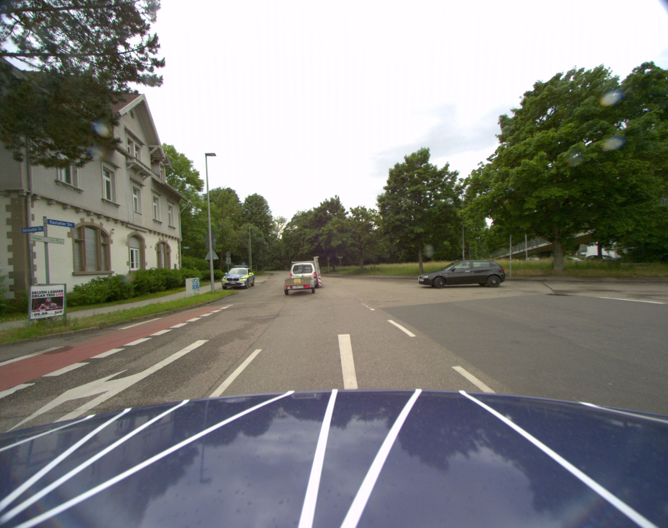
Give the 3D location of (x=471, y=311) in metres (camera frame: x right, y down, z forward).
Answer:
(4.17, 1.45, 7.45)

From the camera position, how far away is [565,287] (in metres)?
12.7

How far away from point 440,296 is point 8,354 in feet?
43.0

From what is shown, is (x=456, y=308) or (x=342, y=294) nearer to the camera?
(x=456, y=308)

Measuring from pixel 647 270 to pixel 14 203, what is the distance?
33.9 metres

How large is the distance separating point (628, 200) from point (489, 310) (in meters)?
14.8

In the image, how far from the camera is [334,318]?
754cm

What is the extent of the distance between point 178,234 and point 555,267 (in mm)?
33223

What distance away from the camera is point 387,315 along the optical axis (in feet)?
24.7

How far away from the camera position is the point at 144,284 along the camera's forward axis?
13801mm

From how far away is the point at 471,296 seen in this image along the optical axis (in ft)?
33.8

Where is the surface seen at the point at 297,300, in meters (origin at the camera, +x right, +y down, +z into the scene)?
(-1.73, 1.73, 11.86)

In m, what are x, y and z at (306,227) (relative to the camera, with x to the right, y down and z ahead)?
(-6.23, -8.25, 55.78)

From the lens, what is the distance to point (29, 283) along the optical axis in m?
9.96

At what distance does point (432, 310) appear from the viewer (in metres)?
7.95

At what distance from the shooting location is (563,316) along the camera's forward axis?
651 cm

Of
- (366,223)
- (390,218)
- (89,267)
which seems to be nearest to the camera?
(89,267)

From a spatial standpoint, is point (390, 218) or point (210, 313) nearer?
point (210, 313)

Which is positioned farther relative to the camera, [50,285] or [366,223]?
[366,223]

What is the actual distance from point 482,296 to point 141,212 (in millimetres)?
22512

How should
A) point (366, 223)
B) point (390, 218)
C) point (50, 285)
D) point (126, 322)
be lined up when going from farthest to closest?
point (366, 223) → point (390, 218) → point (50, 285) → point (126, 322)

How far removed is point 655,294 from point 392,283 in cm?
1239

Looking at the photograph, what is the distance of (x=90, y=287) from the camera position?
11.8 m
